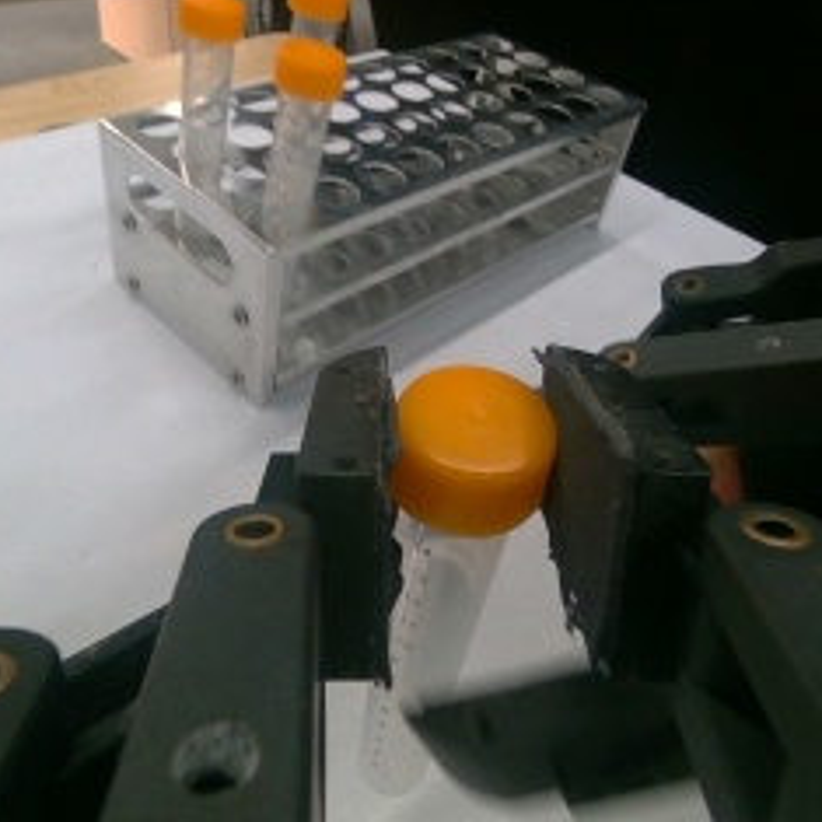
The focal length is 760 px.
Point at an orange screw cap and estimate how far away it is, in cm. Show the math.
Location: (309, 61)
Endpoints: (278, 69), (344, 69)
Span in the image = 344 - 278 = 66 px
True span ≈ 1.9 cm
Depth = focal length * true span / span in the image = 760 * 1.9 / 66 = 21.9 cm
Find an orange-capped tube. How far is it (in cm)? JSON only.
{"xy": [477, 431], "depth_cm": 9.5}
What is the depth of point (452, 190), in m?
0.31
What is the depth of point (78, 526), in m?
0.24
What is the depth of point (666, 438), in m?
0.08
